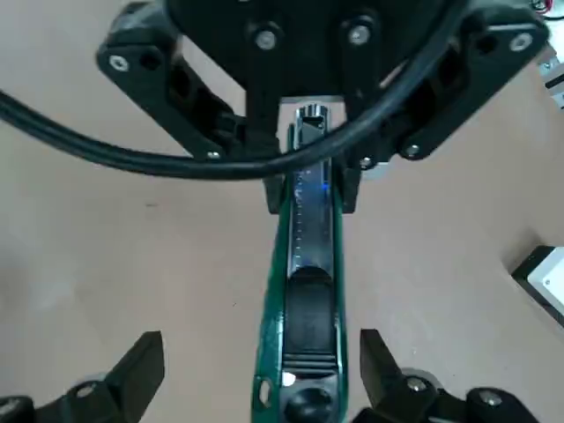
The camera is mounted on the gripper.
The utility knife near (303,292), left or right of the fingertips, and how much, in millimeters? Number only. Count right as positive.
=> 17
